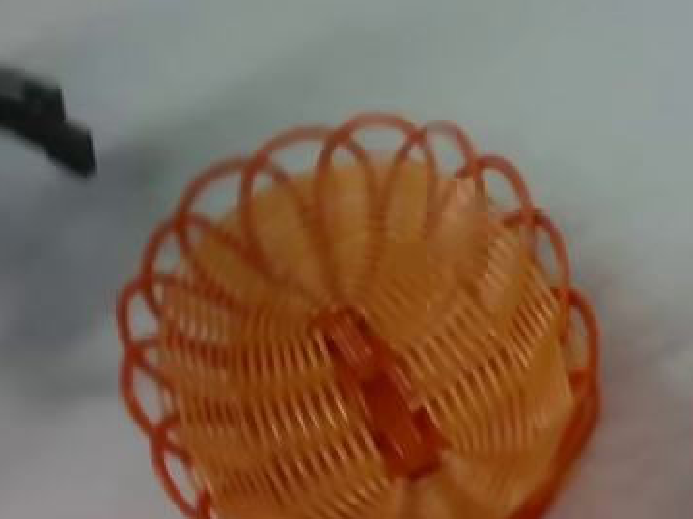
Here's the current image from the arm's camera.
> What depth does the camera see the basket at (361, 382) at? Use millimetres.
~354 millimetres
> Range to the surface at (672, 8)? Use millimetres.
~444 millimetres
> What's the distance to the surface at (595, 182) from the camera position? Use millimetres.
~391 millimetres
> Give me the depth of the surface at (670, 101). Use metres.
~0.408 metres
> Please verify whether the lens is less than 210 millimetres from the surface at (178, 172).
no
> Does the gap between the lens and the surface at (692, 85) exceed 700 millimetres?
no
